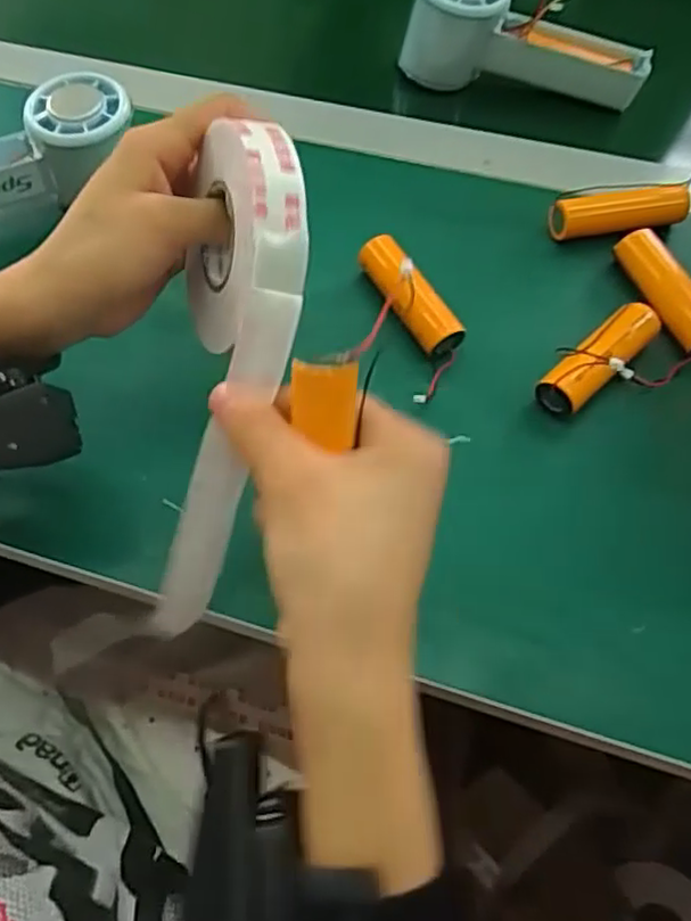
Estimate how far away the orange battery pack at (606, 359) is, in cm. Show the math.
Edges: (541, 408), (655, 312)
Actual span ≈ 7.2 cm
Span in pixels = sqrt((655 - 541)^2 + (408 - 312)^2) = 149 px
Focal length ≈ 730 px
Distance = focal length * actual span / span in pixels = 730 * 7.2 / 149 = 35.3 cm
